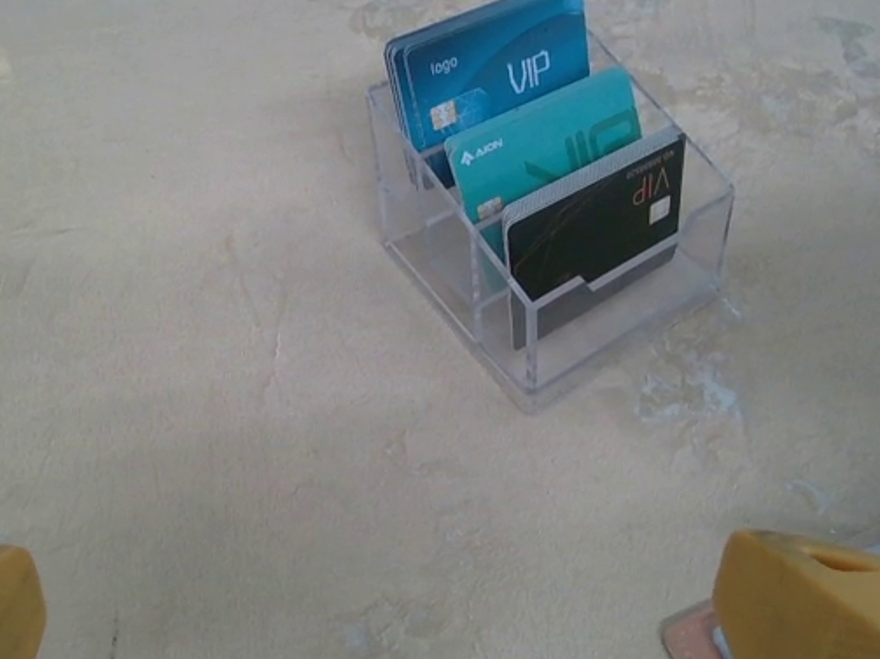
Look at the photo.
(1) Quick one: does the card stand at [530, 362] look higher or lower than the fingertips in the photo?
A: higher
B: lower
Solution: A: higher
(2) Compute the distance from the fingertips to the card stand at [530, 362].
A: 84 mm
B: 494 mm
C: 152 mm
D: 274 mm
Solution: C: 152 mm
